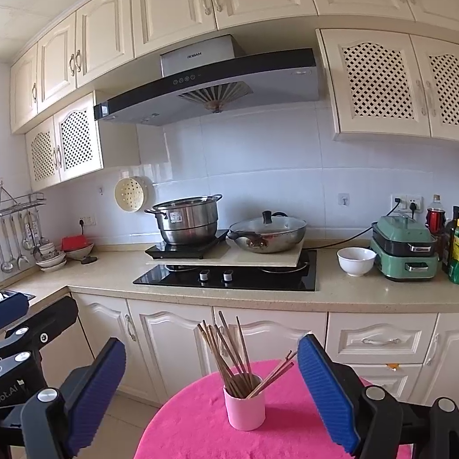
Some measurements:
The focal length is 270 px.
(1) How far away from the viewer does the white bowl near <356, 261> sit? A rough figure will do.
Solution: 34 inches.
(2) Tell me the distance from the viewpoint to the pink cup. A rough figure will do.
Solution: 19 inches.
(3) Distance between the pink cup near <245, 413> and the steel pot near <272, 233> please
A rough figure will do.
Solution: 26 inches.
